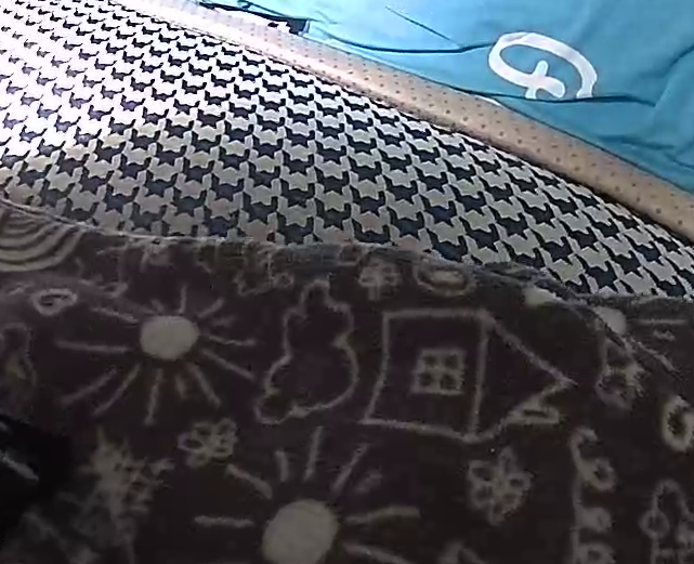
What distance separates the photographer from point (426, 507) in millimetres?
169

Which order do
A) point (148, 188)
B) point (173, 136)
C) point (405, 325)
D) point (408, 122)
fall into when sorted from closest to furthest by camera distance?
point (405, 325)
point (148, 188)
point (173, 136)
point (408, 122)

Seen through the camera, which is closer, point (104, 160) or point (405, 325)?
point (405, 325)

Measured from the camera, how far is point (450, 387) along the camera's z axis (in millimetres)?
194

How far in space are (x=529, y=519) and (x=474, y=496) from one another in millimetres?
13

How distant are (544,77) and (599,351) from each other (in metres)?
0.311

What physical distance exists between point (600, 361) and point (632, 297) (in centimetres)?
4.1

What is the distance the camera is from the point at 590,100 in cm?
44.9

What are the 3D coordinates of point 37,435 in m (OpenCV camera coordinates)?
(-0.072, 0.034, 0.176)

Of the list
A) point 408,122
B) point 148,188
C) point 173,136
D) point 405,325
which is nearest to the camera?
point 405,325

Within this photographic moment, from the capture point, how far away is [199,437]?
198 mm

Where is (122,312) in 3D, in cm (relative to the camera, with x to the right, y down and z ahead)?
(-6.4, 0.8, 22.5)

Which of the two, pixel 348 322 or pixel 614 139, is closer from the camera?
pixel 348 322

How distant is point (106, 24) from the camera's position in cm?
59.0

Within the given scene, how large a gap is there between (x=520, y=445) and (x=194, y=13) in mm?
510

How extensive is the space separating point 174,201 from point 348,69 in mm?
210

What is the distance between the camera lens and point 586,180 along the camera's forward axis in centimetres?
42.5

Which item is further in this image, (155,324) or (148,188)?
(148,188)

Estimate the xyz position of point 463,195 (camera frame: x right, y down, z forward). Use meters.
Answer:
(0.056, -0.043, 0.388)

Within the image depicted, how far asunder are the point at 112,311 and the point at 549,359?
121 millimetres

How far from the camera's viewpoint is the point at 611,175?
0.421 m

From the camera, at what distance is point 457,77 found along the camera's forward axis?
506mm

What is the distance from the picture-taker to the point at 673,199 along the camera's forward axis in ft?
1.321
